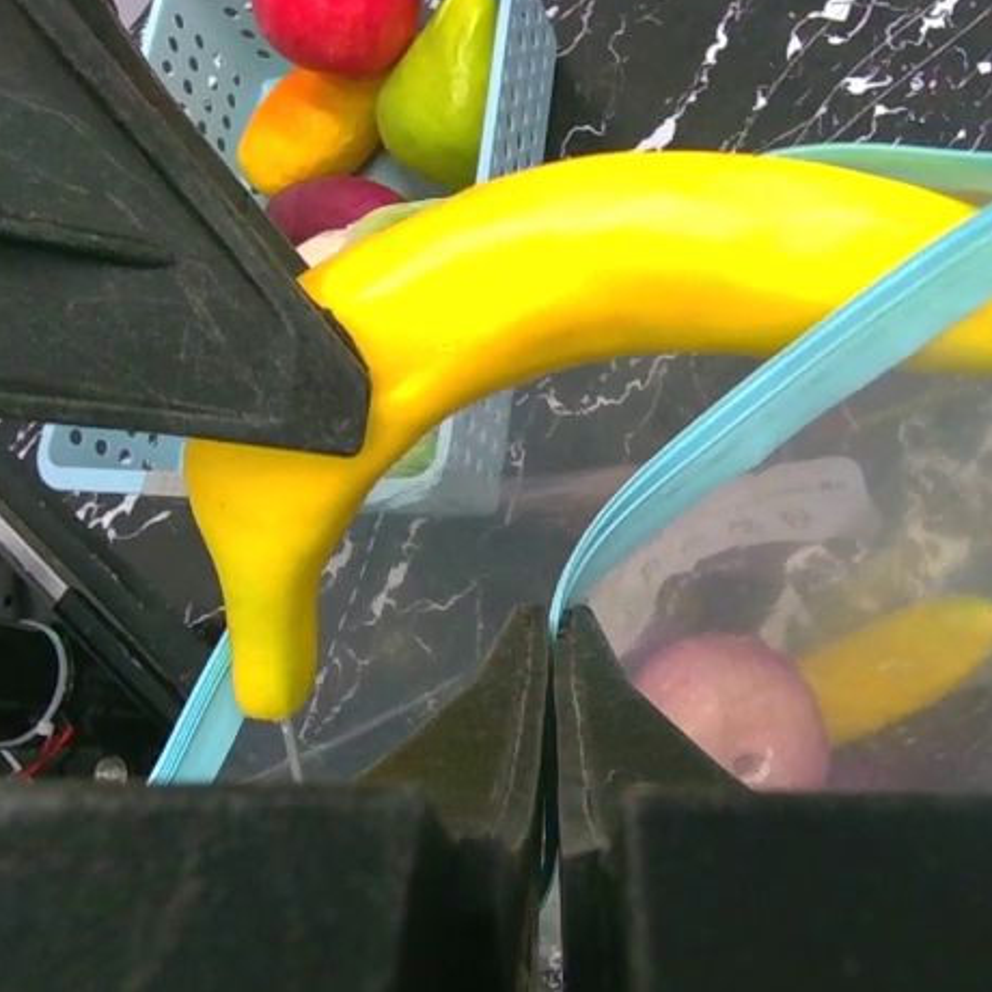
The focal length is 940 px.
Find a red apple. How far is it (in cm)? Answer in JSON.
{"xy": [337, 20], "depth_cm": 42.0}
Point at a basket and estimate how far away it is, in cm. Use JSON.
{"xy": [216, 63], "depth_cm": 53.5}
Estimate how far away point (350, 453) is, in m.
0.137
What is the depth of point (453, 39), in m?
0.436
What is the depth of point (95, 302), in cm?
12.3
